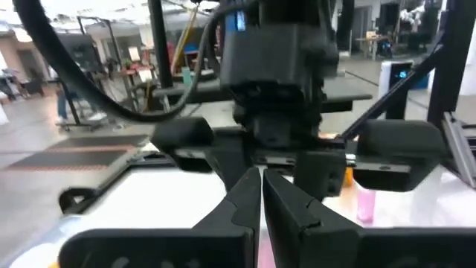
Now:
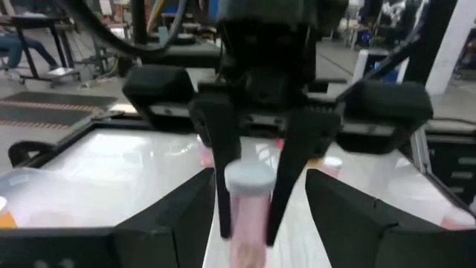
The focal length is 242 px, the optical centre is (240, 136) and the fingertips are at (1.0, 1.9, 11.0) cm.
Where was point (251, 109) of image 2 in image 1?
[263, 151]
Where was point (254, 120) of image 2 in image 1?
[267, 160]
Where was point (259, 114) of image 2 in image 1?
[271, 155]
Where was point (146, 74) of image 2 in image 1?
[168, 127]
